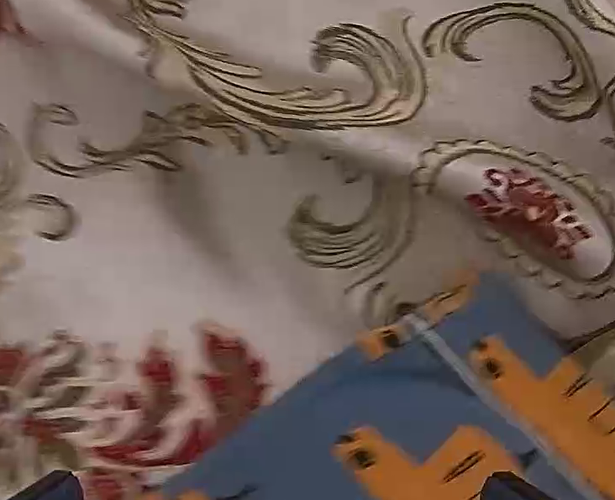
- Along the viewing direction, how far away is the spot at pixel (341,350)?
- 22.4 centimetres
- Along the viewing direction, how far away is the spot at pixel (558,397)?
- 20.2 centimetres
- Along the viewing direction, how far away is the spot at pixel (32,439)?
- 18.6 centimetres
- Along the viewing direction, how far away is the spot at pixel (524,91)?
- 21.9 centimetres
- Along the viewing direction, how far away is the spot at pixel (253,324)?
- 22.8 centimetres
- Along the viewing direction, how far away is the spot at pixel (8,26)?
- 25.8 centimetres
